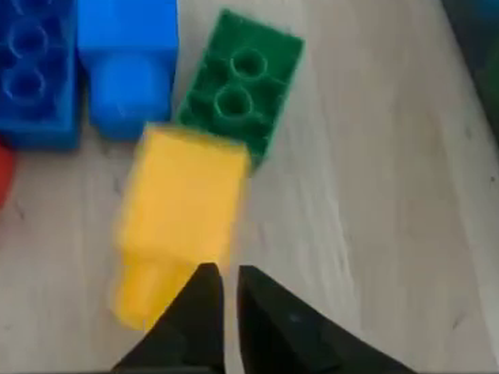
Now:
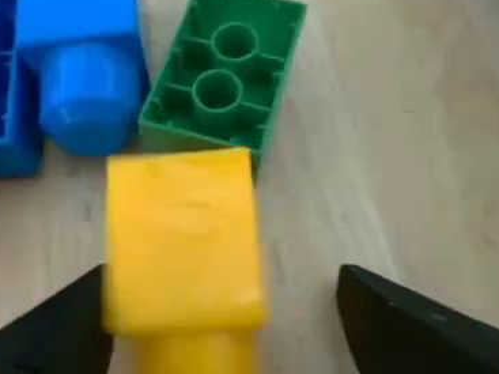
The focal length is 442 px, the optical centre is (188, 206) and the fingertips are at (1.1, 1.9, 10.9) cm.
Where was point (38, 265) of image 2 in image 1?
[77, 224]
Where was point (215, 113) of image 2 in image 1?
[230, 120]
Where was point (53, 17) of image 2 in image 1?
[108, 28]
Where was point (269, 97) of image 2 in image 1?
[272, 113]
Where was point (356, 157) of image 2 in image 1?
[328, 164]
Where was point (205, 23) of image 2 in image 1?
[227, 44]
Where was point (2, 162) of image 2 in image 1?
[55, 141]
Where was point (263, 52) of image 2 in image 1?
[270, 75]
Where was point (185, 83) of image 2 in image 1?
[208, 93]
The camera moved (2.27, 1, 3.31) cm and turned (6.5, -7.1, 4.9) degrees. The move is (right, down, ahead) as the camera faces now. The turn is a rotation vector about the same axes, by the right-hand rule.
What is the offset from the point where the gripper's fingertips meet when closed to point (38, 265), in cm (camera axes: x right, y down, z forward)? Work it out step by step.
Same point in image 1: (77, 224)
Lens distortion: small
Without the rotation = (77, 224) rotated by (-6.5, 7.1, -4.9) degrees = (137, 281)
Parallax in x = 137 - 38 = 99 px
Pixels from centre = 137 - 188 = -51 px
Depth = (focal length × move right - pixels from centre × move ahead) / parallax = (442 × 2.27 - (-51) × 3.31) / 99 = (1003.34 - (-168.81)) / 99 = 1172.15 / 99 = 11.8 cm
Right of the camera = (x - centre x) × depth / focal length = (38 - 188) × 11.8 / 442 = -4.0 cm
Down from the camera = (y - centre y) × depth / focal length = (265 - 206) × 11.8 / 442 = 1.6 cm
From the fingertips = (right, down, depth) - fingertips = (-4.0, 1.6, 11.8) - (1.1, 1.9, 10.9) = (-5.1, -0.3, 0.9) cm
Is that point where the fingertips would close? no
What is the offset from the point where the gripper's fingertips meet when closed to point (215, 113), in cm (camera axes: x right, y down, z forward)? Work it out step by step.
Same point in image 1: (230, 120)
Lens distortion: small
Without the rotation = (230, 120) rotated by (-6.5, 7.1, -4.9) degrees = (280, 164)
Parallax in x = 280 - 215 = 65 px
Pixels from centre = 280 - 188 = 92 px
Depth = (focal length × move right - pixels from centre × move ahead) / parallax = (442 × 2.27 - 92 × 3.31) / 65 = (1003.34 - 304.52) / 65 = 698.82 / 65 = 10.8 cm
Right of the camera = (x - centre x) × depth / focal length = (215 - 188) × 10.8 / 442 = 0.7 cm
Down from the camera = (y - centre y) × depth / focal length = (113 - 206) × 10.8 / 442 = -2.3 cm
From the fingertips = (right, down, depth) - fingertips = (0.7, -2.3, 10.8) - (1.1, 1.9, 10.9) = (-0.4, -4.2, -0.1) cm
Is that point where the fingertips would close? no
